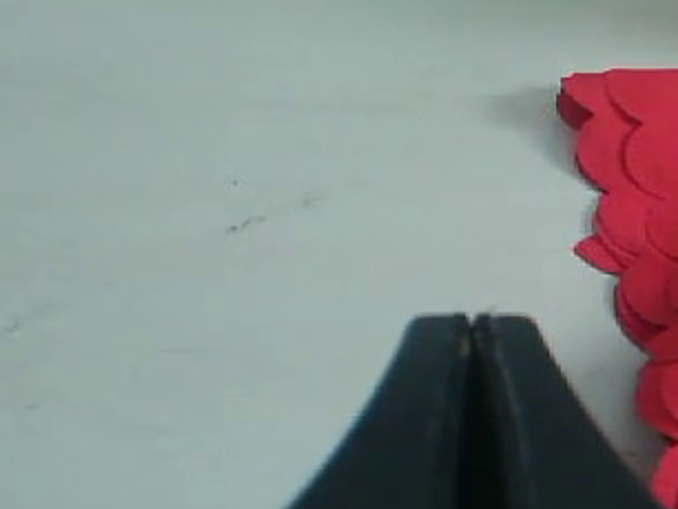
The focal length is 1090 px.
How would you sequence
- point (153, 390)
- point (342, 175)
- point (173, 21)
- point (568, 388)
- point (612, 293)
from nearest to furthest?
point (568, 388), point (153, 390), point (612, 293), point (342, 175), point (173, 21)

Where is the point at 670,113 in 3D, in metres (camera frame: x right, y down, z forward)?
(0.131, -0.055, 0.418)

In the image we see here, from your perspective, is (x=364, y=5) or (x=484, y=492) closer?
(x=484, y=492)

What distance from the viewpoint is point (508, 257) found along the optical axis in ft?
1.223

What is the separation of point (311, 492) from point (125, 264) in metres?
0.291

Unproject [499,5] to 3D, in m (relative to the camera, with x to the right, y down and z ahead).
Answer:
(0.074, -0.116, 0.495)

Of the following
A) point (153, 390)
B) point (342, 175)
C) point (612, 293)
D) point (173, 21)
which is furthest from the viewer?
point (173, 21)

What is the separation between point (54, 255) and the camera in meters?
0.369

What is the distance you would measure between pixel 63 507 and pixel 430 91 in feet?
0.712

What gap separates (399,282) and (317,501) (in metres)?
0.281

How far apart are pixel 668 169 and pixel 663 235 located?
0.116 ft

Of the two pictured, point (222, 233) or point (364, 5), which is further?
point (364, 5)

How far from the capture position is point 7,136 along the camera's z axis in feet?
1.354

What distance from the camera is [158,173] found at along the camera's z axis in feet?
1.312

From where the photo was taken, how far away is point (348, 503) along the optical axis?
0.271 feet

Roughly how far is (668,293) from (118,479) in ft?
0.581

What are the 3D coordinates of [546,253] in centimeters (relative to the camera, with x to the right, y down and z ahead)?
(7.1, 0.0, 37.5)

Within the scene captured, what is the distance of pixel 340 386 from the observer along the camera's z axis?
13.09 inches

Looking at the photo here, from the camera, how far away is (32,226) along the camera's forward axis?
37.9cm

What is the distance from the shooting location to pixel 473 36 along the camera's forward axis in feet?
1.554

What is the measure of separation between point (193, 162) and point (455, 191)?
96 mm

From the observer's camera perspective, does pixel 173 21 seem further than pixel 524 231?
Yes

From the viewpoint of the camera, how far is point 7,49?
1.483 ft
